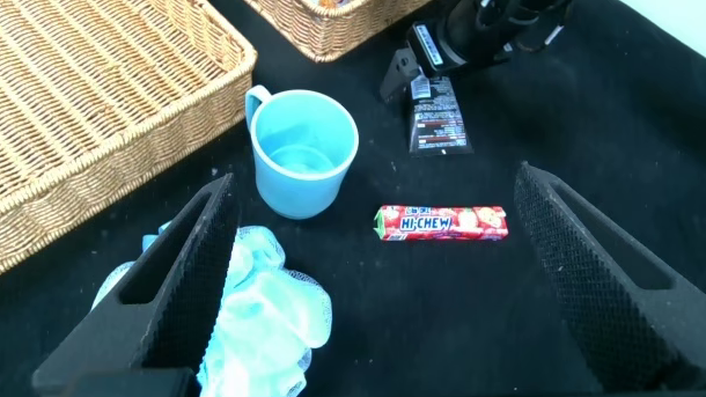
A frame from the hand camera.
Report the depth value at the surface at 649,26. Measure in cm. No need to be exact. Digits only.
61
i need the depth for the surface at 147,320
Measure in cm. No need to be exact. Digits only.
7
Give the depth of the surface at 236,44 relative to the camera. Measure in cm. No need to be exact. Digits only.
33
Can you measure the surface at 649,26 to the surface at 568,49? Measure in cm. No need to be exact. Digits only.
20
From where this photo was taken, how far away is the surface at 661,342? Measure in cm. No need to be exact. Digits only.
7
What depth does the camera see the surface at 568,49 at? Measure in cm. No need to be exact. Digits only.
54
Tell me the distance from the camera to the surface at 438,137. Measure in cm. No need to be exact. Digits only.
41
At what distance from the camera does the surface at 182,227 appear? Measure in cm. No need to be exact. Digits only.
9
